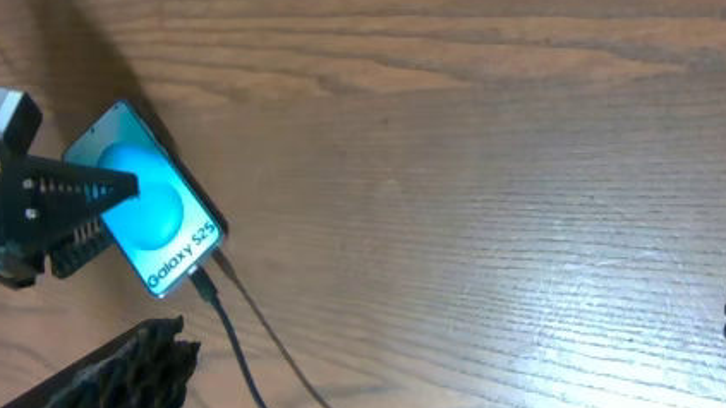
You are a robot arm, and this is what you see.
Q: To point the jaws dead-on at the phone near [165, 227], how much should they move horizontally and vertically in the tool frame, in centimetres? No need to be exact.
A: left by 19 and down by 14
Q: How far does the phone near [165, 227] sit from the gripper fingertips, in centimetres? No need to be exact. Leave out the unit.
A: 35
